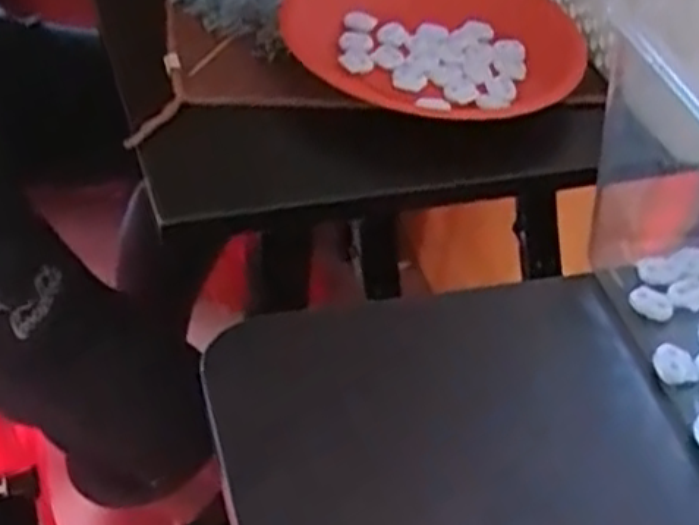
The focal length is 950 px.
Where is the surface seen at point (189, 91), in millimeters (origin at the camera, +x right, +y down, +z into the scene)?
(-109, -117, 656)

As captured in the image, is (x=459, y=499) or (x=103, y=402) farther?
(x=103, y=402)

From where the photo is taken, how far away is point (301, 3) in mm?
677

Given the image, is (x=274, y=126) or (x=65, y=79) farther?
(x=65, y=79)

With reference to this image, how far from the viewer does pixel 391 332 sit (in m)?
0.437

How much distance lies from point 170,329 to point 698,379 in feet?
1.481

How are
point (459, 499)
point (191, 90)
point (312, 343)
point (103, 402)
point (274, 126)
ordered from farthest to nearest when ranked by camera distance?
point (103, 402), point (191, 90), point (274, 126), point (312, 343), point (459, 499)

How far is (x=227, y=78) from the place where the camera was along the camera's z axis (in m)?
0.668

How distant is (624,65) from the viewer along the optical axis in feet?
1.499

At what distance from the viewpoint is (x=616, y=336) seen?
1.517 ft

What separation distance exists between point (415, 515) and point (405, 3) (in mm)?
425

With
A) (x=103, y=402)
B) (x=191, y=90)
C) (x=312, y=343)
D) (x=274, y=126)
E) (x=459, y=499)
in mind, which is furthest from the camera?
(x=103, y=402)

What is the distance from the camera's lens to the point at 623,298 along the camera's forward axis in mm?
478

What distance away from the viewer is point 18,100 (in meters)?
0.883

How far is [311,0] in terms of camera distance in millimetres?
677

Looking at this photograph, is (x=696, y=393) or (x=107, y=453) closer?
(x=696, y=393)

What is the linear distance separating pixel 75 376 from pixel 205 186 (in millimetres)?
241

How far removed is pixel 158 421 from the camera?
85.2 centimetres

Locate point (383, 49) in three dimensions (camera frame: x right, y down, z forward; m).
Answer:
(0.023, -0.146, 0.652)

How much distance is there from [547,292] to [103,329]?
0.417 meters

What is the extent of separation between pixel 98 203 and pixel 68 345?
39.0 centimetres

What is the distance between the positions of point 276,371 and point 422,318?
0.075 meters

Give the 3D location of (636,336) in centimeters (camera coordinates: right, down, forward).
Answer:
(14.1, 3.6, 46.2)
